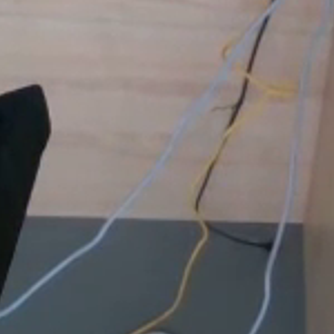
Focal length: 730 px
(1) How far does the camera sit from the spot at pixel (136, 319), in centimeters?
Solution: I'd say 122.4 centimeters.
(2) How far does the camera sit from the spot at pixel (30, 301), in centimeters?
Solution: I'd say 126.5 centimeters.
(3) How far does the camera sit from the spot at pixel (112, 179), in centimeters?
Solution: I'd say 127.6 centimeters.
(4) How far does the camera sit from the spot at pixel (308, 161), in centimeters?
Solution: I'd say 117.9 centimeters.
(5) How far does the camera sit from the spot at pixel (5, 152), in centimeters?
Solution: I'd say 11.0 centimeters.
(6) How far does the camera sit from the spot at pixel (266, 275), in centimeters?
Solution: I'd say 124.2 centimeters.
